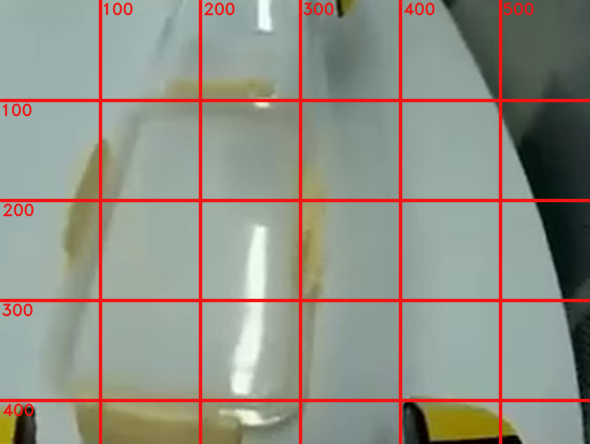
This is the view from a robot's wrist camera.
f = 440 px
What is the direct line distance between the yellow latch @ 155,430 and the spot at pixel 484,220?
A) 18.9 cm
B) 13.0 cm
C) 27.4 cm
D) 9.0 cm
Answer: A
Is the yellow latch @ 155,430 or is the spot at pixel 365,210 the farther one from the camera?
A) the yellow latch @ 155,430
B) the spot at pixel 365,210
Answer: B
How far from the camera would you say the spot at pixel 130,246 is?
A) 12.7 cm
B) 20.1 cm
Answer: B
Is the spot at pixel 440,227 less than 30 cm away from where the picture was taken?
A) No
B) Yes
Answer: B
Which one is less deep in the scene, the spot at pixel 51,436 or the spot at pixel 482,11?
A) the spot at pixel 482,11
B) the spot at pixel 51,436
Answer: B
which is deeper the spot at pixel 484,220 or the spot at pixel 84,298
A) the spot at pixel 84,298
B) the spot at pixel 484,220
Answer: B
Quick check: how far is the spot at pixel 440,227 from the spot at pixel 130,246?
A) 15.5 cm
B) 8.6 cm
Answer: A
